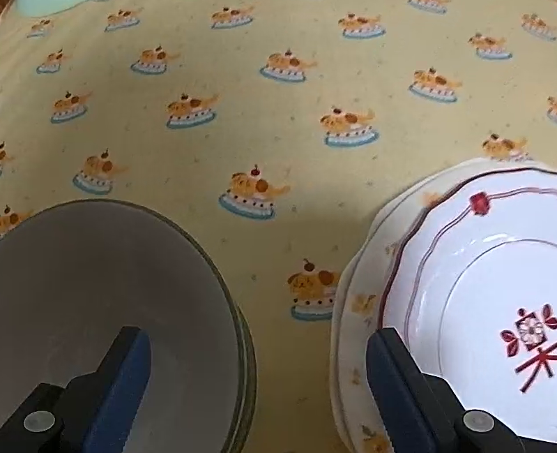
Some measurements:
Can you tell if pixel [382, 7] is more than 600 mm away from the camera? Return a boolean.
False

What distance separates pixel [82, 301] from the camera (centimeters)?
~15.1 cm.

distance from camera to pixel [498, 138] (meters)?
~0.277 m.

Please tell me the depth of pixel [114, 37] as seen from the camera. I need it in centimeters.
~36.5 cm.

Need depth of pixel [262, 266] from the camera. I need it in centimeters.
~25.0 cm.

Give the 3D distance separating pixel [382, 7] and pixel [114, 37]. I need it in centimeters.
~25.5 cm.

